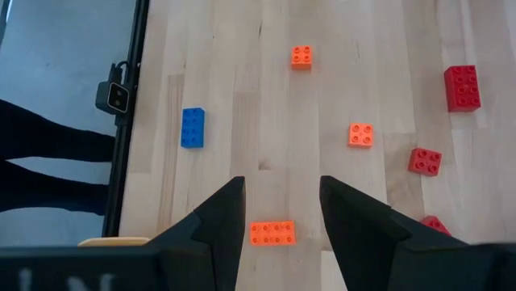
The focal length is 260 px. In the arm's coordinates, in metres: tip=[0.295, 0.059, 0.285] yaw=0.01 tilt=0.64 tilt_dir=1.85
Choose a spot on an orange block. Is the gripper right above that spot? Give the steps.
Orange block: at (272, 233)
Where the gripper would land: (301, 206)
Error right in the image ≈ -0.040 m
Error up in the image ≈ -0.038 m
Image right, in the arm's axes = (cos(yaw), sin(yaw)) = (cos(0.01), sin(0.01)) = (1.000, 0.010)
Image up, in the arm's axes = (-sin(yaw), cos(yaw)) = (-0.010, 1.000)
Move = error right × image right + error up × image up = -0.040 × (1.000, 0.010) + (-0.038) × (-0.010, 1.000) = (-0.040, -0.038) m
Target = tip + move = (0.295, 0.059) + (-0.040, -0.038) = (0.255, 0.021) m
Length of the move = √((-0.040)² + (-0.038)²) = 0.055 m
Lined up (within 0.02 m)? 0.055 ≥ 0.02, so no
